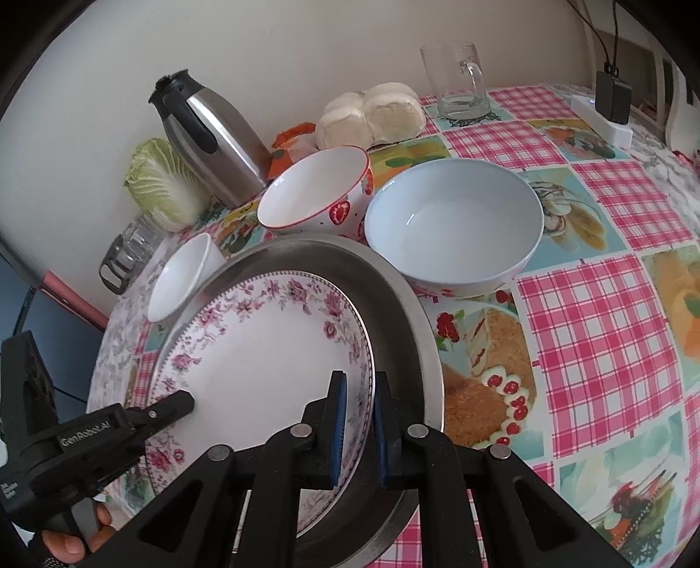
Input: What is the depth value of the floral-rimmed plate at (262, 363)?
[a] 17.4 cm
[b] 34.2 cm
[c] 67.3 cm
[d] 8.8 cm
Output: [a] 17.4 cm
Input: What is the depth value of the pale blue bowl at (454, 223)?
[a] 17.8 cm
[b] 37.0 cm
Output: [a] 17.8 cm
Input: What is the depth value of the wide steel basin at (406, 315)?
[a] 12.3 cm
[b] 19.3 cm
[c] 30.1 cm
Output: [a] 12.3 cm
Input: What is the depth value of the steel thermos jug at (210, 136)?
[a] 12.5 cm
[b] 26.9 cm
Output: [b] 26.9 cm
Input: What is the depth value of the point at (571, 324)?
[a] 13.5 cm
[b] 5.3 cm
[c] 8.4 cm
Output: [a] 13.5 cm
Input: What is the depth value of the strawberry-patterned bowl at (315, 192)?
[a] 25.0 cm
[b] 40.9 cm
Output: [a] 25.0 cm
